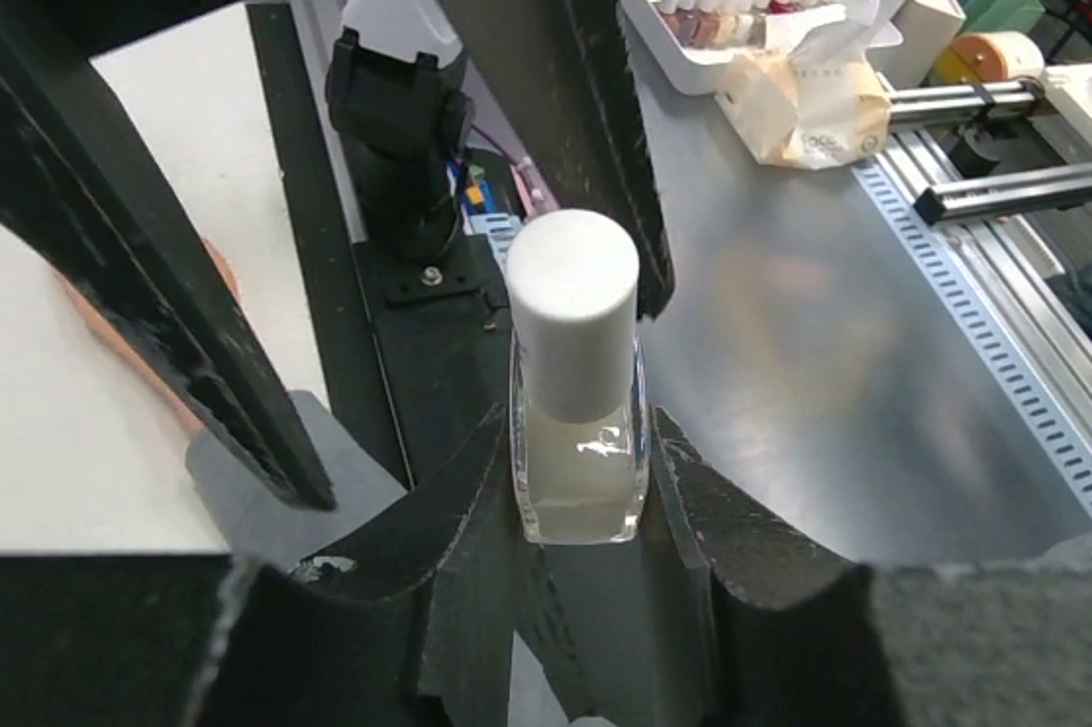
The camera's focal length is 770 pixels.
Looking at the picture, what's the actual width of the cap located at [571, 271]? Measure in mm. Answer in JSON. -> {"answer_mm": 15}
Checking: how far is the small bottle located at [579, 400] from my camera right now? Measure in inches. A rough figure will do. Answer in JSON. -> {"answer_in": 4}
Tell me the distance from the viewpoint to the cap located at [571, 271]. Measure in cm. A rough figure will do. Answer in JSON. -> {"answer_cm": 9}
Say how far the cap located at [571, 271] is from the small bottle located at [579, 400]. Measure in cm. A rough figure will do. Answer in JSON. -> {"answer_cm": 2}
